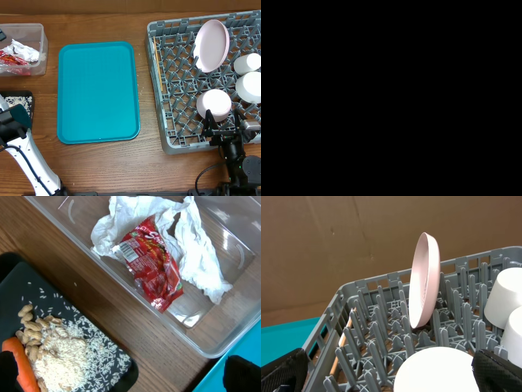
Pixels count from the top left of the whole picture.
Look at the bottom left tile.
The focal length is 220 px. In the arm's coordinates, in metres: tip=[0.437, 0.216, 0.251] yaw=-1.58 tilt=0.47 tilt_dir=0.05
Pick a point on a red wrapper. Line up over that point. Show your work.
Red wrapper: pixel (154, 265)
Spot straight below the gripper: (125, 310)
Error right in the image: about 0.041 m
Error up in the image: about 0.066 m
Image right, in the arm's axes = (cos(yaw), sin(yaw)) = (cos(-1.58), sin(-1.58)) = (-0.009, -1.000)
Image up, in the arm's axes = (-sin(yaw), cos(yaw)) = (1.000, -0.009)
Move = error right * image right + error up * image up = 0.041 * (-0.009, -1.000) + 0.066 * (1.000, -0.009) = (0.066, -0.042) m
Target = tip + move = (0.437, 0.216) + (0.066, -0.042) = (0.503, 0.174) m
Distance to move = sqrt(0.066^2 + (-0.042)^2) = 0.078 m
Already lined up (within 0.02 m)? 0.078 >= 0.02, so no
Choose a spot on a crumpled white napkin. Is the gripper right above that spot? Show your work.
Crumpled white napkin: pixel (201, 252)
Spot straight below the gripper: (125, 310)
Error right in the image: about 0.109 m
Error up in the image: about 0.087 m
Image right, in the arm's axes = (cos(yaw), sin(yaw)) = (cos(-1.58), sin(-1.58)) = (-0.009, -1.000)
Image up, in the arm's axes = (-sin(yaw), cos(yaw)) = (1.000, -0.009)
Move = error right * image right + error up * image up = 0.109 * (-0.009, -1.000) + 0.087 * (1.000, -0.009) = (0.086, -0.110) m
Target = tip + move = (0.437, 0.216) + (0.086, -0.110) = (0.523, 0.106) m
Distance to move = sqrt(0.086^2 + (-0.110)^2) = 0.140 m
Lined up (within 0.02 m)? 0.140 >= 0.02, so no
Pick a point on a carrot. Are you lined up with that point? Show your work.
Carrot: pixel (26, 373)
Spot straight below the gripper: (125, 310)
Error right in the image: about -0.150 m
Error up in the image: about -0.098 m
Image right, in the arm's axes = (cos(yaw), sin(yaw)) = (cos(-1.58), sin(-1.58)) = (-0.009, -1.000)
Image up, in the arm's axes = (-sin(yaw), cos(yaw)) = (1.000, -0.009)
Move = error right * image right + error up * image up = -0.150 * (-0.009, -1.000) + (-0.098) * (1.000, -0.009) = (-0.097, 0.151) m
Target = tip + move = (0.437, 0.216) + (-0.097, 0.151) = (0.340, 0.367) m
Distance to move = sqrt((-0.097)^2 + 0.151^2) = 0.179 m
Lined up (within 0.02 m)? 0.179 >= 0.02, so no
